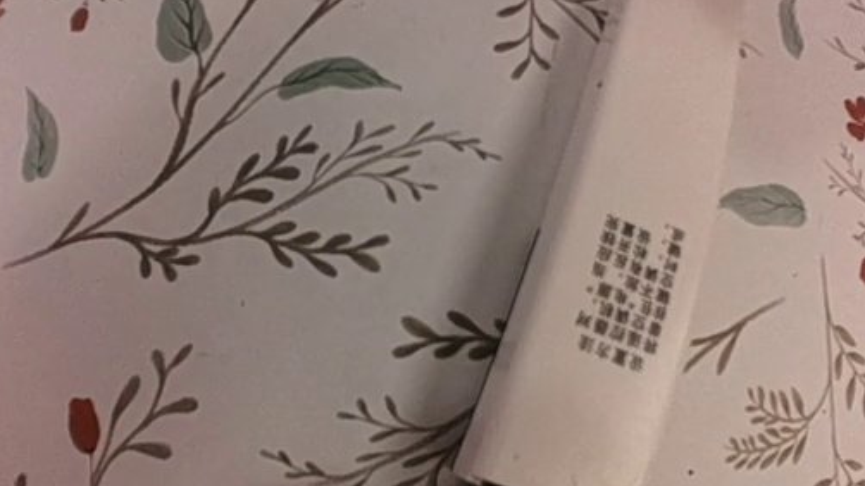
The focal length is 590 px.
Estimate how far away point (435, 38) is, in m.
0.134
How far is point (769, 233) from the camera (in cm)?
13.0
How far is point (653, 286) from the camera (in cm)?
9.2
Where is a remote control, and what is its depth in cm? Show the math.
Position in the image: (628, 205)
Edge pixels: (555, 178), (711, 230)
Size in the image = √((711 - 555)² + (230 - 178)²) = 164 px
Real size ≈ 2.9 cm
Depth = focal length · real size / size in the image = 590 · 2.9 / 164 = 10.4 cm
